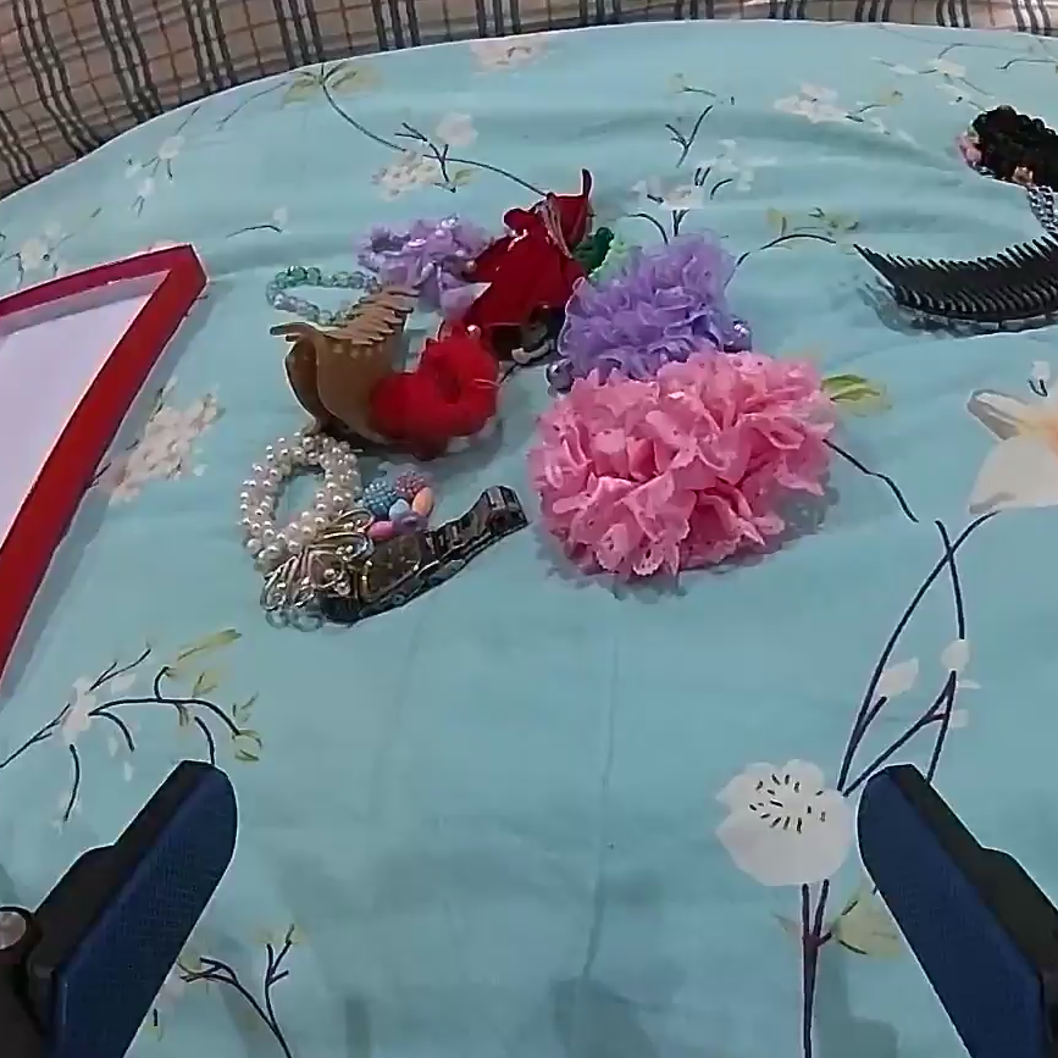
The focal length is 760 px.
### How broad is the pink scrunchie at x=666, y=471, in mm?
86 millimetres

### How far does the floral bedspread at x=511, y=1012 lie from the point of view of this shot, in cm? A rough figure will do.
15 centimetres

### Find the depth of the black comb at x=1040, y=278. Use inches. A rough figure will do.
10 inches

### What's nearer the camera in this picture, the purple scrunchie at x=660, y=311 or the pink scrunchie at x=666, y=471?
the pink scrunchie

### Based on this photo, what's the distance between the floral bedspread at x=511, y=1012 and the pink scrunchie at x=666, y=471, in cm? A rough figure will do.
14 centimetres

